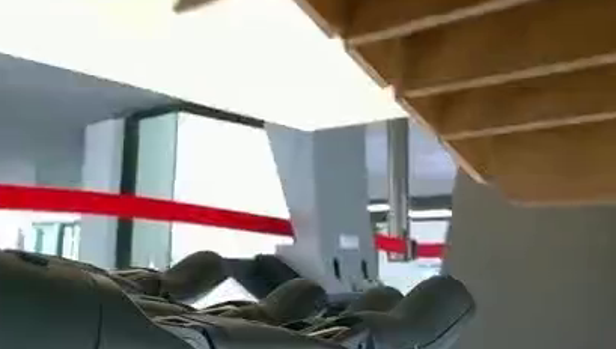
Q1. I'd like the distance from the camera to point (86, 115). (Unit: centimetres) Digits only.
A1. 401.3

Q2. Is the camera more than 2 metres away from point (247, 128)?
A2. yes

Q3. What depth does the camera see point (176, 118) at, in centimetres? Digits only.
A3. 367.1

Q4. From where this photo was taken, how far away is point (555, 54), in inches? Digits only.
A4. 6.6

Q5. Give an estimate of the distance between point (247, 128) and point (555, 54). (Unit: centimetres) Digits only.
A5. 389.5

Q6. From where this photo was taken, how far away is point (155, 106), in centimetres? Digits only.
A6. 379.8

